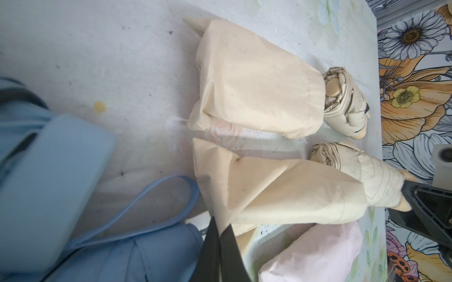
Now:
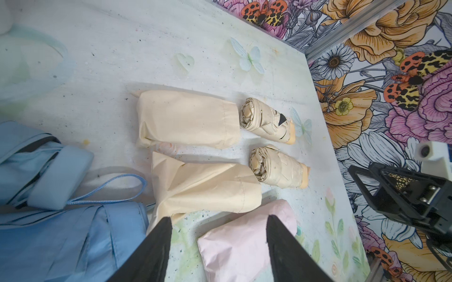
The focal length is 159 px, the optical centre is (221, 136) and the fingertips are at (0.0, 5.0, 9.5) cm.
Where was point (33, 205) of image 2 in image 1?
out of view
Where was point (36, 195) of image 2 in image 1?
out of view
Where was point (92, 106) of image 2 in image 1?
[110, 33]
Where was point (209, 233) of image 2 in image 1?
[275, 264]
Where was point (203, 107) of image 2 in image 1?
[284, 71]
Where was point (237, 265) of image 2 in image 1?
out of view
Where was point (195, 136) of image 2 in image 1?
[272, 118]
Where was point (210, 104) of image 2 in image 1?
[293, 67]
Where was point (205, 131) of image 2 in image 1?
[285, 112]
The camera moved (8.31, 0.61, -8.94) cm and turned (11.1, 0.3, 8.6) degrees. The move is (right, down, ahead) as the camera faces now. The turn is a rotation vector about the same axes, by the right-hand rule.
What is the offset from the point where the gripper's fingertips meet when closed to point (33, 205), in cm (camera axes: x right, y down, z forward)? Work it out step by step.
Same point in image 1: out of view, so can't triangulate
Estimated depth ~ 12.9 cm
Right of the camera ~ -15.3 cm
Down from the camera ~ 5.3 cm
From the fingertips = (right, down, depth) - fingertips = (-15.3, 5.3, 12.9) - (0.0, 5.0, 9.5) = (-15.3, 0.3, 3.4) cm
Between the fingers? no
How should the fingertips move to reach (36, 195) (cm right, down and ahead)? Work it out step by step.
Same point in image 1: out of view, so can't triangulate
Estimated depth ~ 12.7 cm
Right of the camera ~ -14.8 cm
Down from the camera ~ 4.5 cm
From the fingertips = (right, down, depth) - fingertips = (-14.8, 4.5, 12.7) - (0.0, 5.0, 9.5) = (-14.8, -0.5, 3.2) cm
Between the fingers? no
